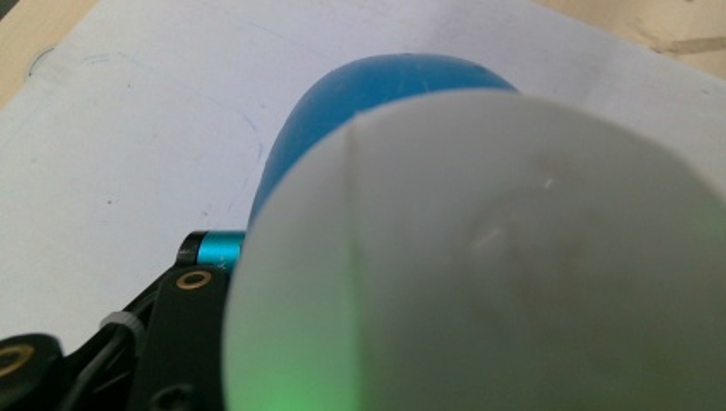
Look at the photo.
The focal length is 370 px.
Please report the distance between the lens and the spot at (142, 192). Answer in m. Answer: 0.262 m.
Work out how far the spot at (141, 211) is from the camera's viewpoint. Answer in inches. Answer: 10.2 in.
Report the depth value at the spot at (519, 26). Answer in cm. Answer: 28.2 cm.
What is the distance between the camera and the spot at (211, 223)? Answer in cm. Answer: 25.5 cm.
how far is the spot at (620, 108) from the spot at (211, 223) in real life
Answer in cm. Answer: 29.9 cm.
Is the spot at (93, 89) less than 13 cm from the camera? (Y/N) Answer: N.
